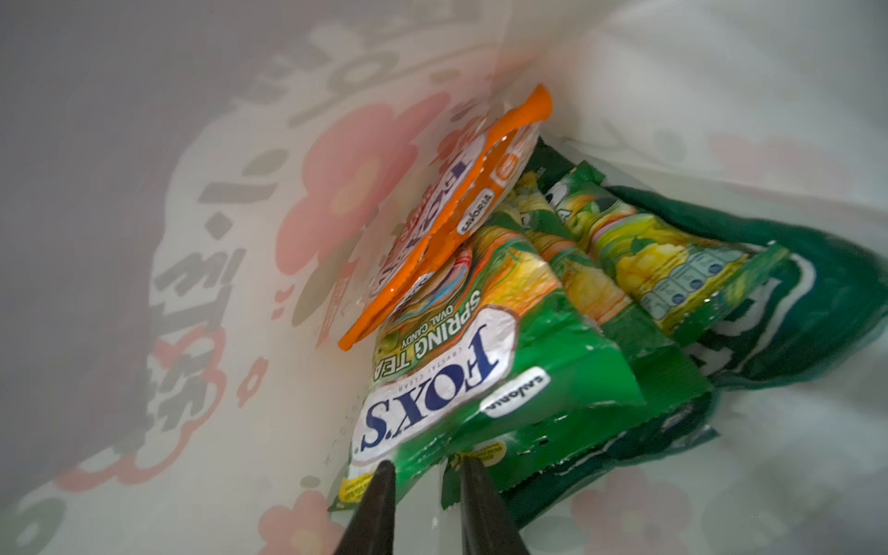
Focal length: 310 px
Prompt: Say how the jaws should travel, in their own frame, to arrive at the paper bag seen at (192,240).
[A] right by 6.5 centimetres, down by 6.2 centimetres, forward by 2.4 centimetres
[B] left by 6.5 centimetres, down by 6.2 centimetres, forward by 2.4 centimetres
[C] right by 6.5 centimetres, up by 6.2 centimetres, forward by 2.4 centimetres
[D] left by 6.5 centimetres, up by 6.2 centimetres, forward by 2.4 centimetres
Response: D

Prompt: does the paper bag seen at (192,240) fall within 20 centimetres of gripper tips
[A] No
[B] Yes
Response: B

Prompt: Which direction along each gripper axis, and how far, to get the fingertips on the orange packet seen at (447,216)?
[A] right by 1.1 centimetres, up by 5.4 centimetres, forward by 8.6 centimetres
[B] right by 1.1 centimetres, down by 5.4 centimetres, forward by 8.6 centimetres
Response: A

